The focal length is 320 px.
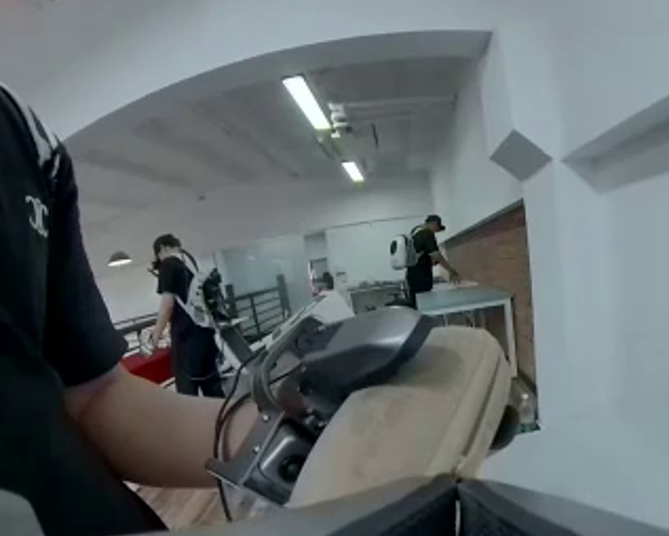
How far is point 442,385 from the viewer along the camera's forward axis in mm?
131

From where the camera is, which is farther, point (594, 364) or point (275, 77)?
point (275, 77)

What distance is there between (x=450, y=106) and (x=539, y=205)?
291.6 cm

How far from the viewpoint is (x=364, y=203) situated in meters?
6.24

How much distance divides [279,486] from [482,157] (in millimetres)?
2979

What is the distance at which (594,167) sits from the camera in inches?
41.05

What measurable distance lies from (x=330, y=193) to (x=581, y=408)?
583.6cm

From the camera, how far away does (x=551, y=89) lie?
3.583ft

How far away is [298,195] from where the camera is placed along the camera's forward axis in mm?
6520

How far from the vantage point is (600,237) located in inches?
41.11

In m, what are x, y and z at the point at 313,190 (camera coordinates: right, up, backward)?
(-0.434, 1.483, -6.457)

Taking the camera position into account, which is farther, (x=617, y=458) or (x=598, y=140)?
(x=598, y=140)

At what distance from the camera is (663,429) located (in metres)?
0.34

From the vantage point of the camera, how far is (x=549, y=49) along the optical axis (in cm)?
105.1

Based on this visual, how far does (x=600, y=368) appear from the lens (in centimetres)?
104.8

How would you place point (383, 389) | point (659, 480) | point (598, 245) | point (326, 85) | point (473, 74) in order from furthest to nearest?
point (326, 85) > point (473, 74) > point (598, 245) > point (659, 480) > point (383, 389)

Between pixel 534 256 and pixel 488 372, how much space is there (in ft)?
5.34

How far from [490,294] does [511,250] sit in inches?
24.83

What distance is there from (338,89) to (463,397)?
14.767 feet

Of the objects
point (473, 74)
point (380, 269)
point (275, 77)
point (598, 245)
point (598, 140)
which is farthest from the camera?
point (380, 269)

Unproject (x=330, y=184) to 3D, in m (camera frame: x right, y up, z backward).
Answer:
(-0.117, 1.602, -6.380)

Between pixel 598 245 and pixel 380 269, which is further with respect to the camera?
pixel 380 269

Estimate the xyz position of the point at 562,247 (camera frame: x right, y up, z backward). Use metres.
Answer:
(0.942, 0.121, -1.120)
